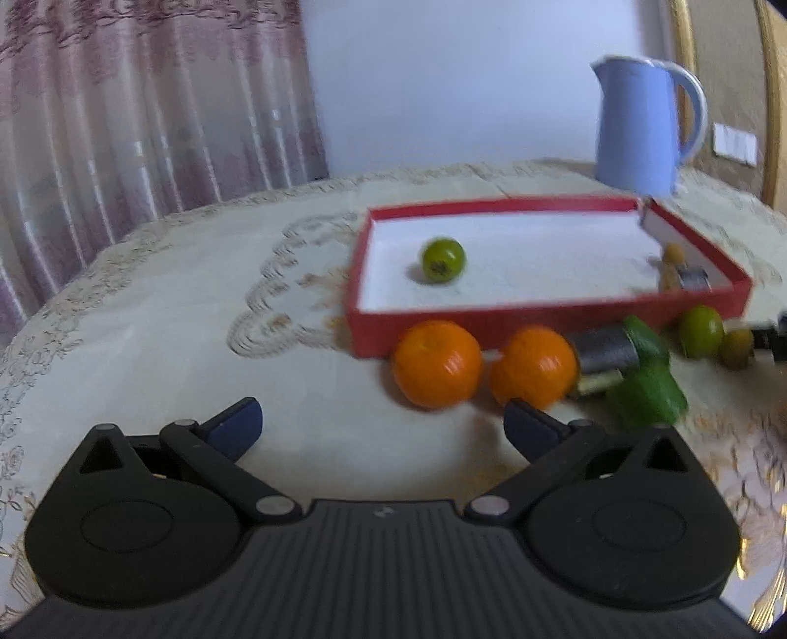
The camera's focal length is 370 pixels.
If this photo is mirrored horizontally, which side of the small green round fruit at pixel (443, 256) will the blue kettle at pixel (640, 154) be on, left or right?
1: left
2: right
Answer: 1: left
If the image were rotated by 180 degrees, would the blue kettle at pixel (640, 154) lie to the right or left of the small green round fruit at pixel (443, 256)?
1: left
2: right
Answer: 1: left
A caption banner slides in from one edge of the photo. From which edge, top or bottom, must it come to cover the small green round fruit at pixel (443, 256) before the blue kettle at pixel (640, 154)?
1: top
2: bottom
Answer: 2: bottom
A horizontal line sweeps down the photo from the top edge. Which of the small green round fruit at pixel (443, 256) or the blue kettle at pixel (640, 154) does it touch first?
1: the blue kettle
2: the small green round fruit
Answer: 1: the blue kettle
